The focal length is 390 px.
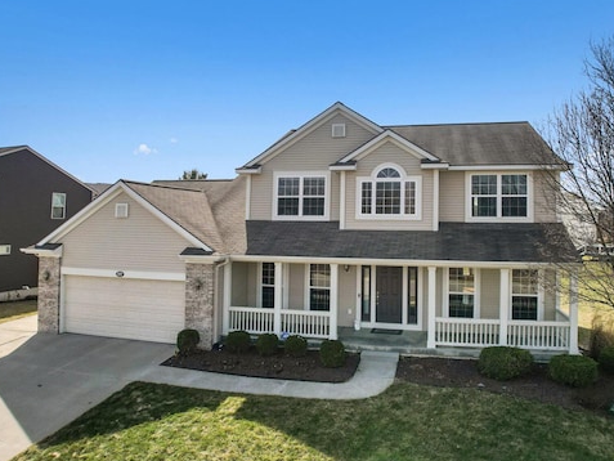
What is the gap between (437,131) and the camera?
53.1 feet

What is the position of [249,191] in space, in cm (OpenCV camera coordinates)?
(-223, -158, 1559)

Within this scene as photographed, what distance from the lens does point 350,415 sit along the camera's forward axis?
8.58 meters

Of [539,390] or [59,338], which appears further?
[59,338]

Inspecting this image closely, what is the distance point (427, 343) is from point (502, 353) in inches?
90.7

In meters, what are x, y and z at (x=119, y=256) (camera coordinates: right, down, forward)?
(-6.24, 0.84, 13.78)

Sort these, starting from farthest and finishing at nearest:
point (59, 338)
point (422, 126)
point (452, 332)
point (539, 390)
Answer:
point (422, 126) > point (59, 338) > point (452, 332) > point (539, 390)

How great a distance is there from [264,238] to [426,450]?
8.50 meters

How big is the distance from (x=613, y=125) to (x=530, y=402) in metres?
6.61

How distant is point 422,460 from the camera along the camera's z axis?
7002 millimetres

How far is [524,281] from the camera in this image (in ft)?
40.8

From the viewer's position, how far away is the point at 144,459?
7395 millimetres

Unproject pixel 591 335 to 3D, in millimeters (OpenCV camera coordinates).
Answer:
(8571, 3143, 11440)

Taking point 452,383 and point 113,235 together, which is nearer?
point 452,383

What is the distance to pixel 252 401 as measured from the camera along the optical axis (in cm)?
944

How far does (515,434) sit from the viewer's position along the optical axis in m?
7.70

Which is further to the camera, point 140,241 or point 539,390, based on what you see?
point 140,241

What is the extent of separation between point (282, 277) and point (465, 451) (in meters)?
8.11

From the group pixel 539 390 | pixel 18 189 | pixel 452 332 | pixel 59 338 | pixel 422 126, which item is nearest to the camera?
pixel 539 390

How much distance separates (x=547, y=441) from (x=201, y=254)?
9.85 metres

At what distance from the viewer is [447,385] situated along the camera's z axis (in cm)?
984

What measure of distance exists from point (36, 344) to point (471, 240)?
14418mm

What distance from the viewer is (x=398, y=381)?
1009 centimetres
